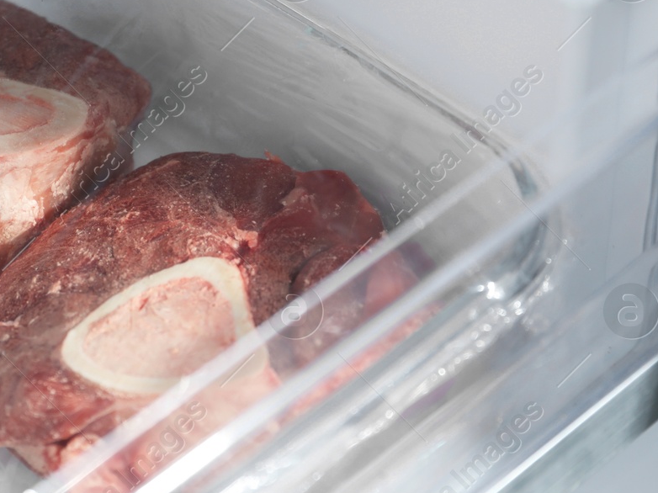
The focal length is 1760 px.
I want to know how far the round marrow bone at pixel (164, 329) is from the camera. Answer in cm. Return JSON.
Answer:
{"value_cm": 43.3}
What's the depth to the frozen beef steak at pixel (157, 302) (cm)? Return JSON.
Answer:
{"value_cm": 44.1}
So how far away from us is the spot at (387, 458) in this picture (cm)? Return JSON.
Answer:
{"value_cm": 39.7}
